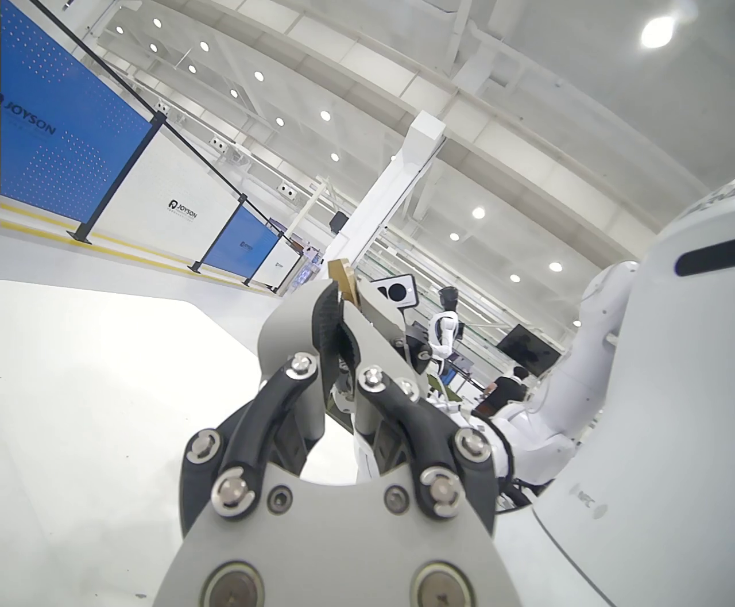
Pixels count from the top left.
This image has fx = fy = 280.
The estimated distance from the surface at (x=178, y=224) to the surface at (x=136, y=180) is 0.71 m.
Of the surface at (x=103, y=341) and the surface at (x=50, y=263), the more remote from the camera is the surface at (x=50, y=263).
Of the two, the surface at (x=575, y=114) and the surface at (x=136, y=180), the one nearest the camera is the surface at (x=136, y=180).
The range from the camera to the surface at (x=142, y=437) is 0.30 m.
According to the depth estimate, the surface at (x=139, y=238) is 2.55 m from the camera.
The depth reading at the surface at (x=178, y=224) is 2.85 m.
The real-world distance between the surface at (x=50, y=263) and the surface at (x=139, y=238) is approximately 1.17 m.
